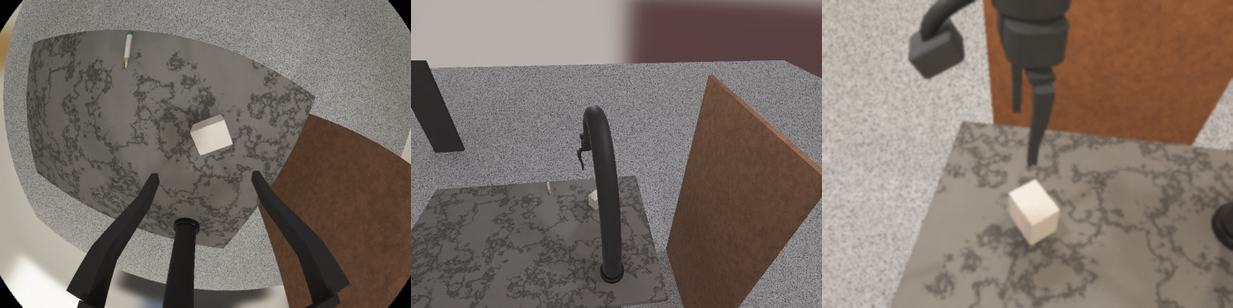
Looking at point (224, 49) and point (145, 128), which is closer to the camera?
point (224, 49)

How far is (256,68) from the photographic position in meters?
0.271

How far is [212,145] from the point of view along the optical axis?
10.88 inches

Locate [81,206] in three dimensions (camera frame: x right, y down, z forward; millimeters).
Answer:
(-1913, 820, 1633)

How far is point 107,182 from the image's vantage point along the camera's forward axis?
0.404 metres

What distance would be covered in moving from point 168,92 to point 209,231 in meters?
0.461

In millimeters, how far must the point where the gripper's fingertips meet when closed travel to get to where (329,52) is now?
1628

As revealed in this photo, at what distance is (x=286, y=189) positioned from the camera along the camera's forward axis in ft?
2.273

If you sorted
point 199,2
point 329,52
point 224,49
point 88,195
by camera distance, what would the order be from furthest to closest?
point 329,52 → point 199,2 → point 88,195 → point 224,49

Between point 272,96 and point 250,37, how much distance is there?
93.4cm

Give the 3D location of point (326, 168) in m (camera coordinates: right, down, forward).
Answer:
(0.497, 0.057, 0.471)

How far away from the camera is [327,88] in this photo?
94.2 cm

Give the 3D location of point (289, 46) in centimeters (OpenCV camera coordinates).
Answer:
(66.9, -85.8, 83.2)

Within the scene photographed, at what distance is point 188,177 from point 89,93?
0.363 m

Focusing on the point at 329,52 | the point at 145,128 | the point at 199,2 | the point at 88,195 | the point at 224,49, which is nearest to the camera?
the point at 224,49

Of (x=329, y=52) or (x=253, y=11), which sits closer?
(x=253, y=11)

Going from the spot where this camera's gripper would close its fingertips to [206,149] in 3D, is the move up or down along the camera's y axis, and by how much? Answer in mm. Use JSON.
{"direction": "up", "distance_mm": 27}

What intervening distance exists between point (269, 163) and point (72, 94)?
0.594 metres

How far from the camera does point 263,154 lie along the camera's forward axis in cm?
35.5

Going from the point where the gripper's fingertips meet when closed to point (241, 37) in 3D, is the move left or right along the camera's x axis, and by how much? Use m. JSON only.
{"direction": "right", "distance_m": 0.268}

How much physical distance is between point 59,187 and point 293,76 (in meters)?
1.669

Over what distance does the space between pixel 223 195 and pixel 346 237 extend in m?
0.458

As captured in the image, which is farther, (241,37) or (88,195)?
(241,37)

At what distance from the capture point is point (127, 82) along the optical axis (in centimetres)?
28.4

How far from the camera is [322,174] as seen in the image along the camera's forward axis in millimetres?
480

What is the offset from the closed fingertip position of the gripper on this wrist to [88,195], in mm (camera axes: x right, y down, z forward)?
(-457, 142, 316)

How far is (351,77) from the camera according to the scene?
848 millimetres
